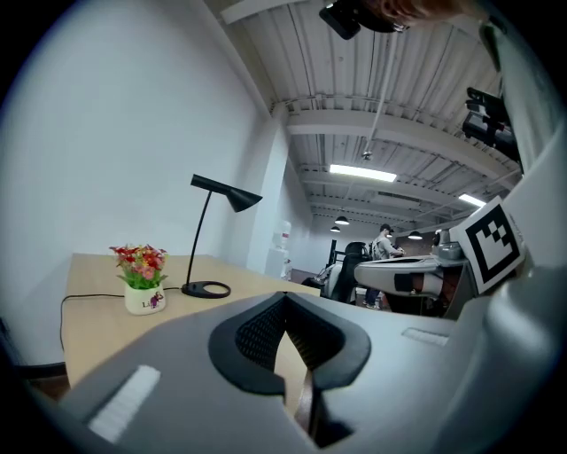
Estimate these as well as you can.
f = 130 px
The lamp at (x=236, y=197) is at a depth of 522 mm.
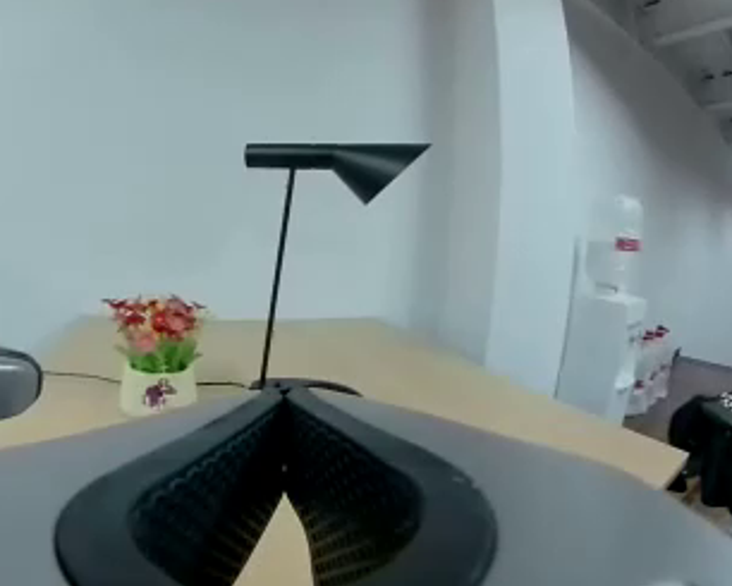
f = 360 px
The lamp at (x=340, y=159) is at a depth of 547 mm.
